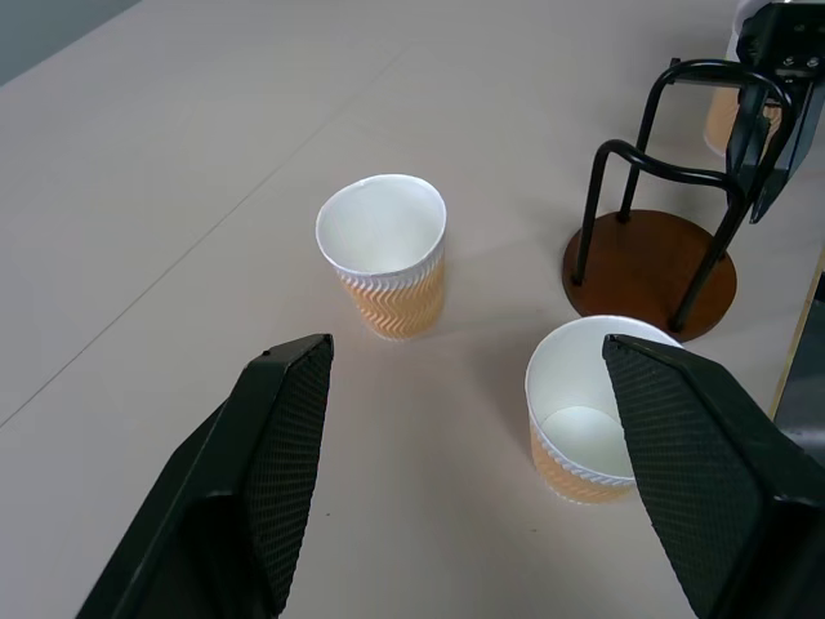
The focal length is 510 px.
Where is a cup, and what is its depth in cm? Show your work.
Location: (379, 231)
Edges: (380, 176), (380, 335)
Size in the image = 335 - 176 = 159 px
Physical size ~ 10.3 cm
Depth = focal length * physical size / size in the image = 510 * 10.3 / 159 = 33.0 cm
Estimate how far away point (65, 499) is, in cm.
32.2
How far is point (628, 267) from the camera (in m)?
0.342
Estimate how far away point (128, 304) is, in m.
0.401
